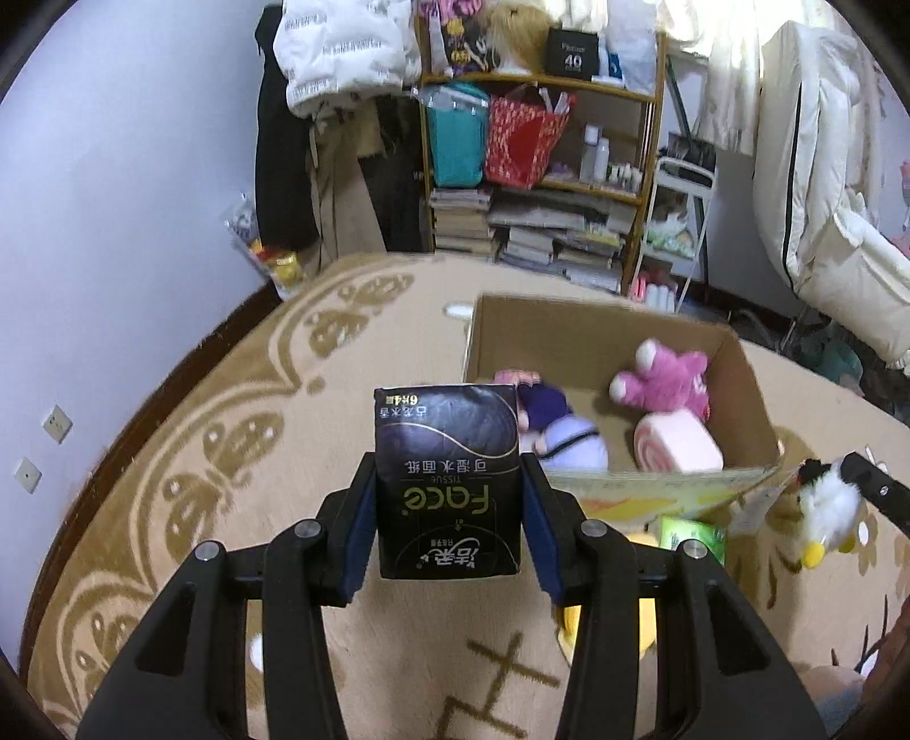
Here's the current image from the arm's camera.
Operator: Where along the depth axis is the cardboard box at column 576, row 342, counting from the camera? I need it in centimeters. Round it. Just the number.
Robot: 29
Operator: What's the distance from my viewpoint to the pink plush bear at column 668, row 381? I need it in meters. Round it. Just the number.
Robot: 0.24
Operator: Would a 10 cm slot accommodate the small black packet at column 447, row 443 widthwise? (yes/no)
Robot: yes
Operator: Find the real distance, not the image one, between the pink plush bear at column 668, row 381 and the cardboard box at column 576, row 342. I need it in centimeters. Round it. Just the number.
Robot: 9
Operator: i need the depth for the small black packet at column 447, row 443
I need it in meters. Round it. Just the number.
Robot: 0.11
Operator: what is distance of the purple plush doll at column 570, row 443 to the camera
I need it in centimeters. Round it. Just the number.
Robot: 24
